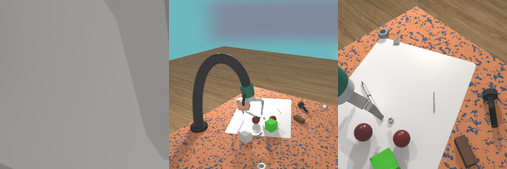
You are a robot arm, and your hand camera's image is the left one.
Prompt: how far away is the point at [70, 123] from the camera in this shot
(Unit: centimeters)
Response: 11.7 cm

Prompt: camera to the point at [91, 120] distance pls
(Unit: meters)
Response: 0.116 m

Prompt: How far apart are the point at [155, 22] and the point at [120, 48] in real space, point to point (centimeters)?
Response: 1.2 cm

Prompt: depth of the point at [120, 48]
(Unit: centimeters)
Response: 10.6 cm

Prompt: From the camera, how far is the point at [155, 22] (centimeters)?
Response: 10.3 cm

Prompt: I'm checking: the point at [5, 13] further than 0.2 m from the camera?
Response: nope

